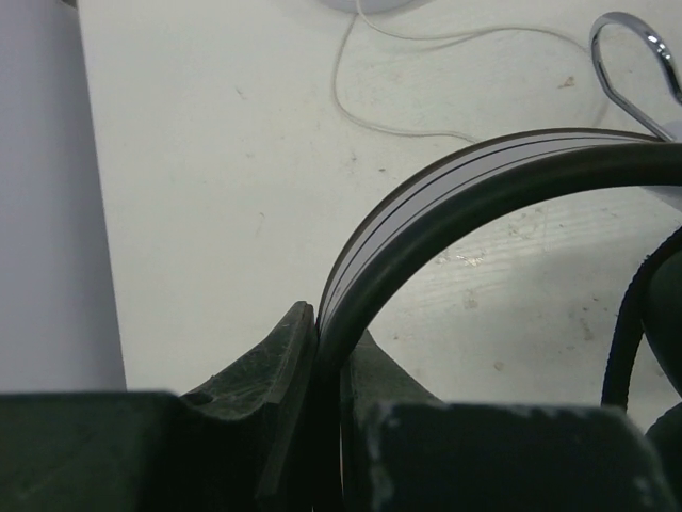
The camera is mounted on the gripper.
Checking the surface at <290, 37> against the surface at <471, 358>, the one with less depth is the surface at <471, 358>.
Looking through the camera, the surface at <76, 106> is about 53 cm away.
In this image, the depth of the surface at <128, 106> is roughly 49 cm.
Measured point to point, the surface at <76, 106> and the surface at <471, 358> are 51 cm apart.
